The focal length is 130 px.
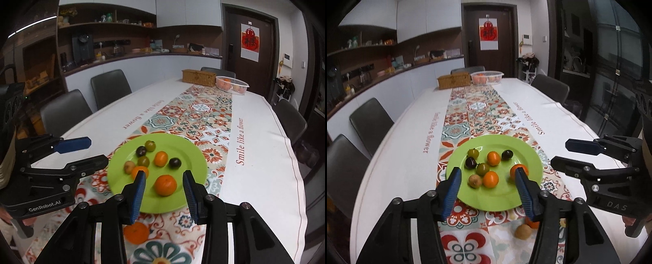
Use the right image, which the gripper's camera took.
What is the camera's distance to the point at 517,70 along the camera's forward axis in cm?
206.9

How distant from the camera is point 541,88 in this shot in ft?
2.50

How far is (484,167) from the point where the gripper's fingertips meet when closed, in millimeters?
138

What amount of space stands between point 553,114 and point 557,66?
5.282 feet

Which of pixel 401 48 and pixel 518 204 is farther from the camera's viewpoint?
pixel 401 48

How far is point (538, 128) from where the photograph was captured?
42.2 centimetres

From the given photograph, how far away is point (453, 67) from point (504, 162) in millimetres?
1808

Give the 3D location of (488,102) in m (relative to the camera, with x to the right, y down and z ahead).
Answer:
(0.002, -0.178, 0.615)

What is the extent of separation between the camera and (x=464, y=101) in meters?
0.64

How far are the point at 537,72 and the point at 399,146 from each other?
2.26 m

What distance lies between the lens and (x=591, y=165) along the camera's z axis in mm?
93

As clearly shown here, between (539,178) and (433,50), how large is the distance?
224.7 cm

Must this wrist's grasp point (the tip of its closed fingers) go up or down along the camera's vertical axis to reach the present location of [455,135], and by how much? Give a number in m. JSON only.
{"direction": "up", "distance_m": 0.043}

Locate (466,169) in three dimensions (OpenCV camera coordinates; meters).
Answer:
(-0.052, 0.074, 0.287)

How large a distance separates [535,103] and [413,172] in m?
0.61

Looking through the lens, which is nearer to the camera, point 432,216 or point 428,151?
point 432,216

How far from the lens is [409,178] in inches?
10.64

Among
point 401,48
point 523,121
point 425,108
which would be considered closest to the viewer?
point 523,121

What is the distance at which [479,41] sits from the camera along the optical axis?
1767mm

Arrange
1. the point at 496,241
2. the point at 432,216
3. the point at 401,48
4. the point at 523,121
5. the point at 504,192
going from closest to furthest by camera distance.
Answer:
the point at 432,216, the point at 496,241, the point at 504,192, the point at 523,121, the point at 401,48

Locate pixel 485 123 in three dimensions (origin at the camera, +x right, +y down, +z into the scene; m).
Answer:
(-0.010, -0.053, 0.458)

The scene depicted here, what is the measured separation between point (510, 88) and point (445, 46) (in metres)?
1.62

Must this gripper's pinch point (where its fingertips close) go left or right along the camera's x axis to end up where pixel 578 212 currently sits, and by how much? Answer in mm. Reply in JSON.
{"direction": "right", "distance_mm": 56}

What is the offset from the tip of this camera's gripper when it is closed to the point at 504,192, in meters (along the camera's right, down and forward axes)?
(0.033, 0.076, 0.107)

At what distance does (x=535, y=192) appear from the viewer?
8.0 cm

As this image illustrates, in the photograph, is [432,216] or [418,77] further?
[418,77]

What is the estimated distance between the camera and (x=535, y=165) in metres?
0.27
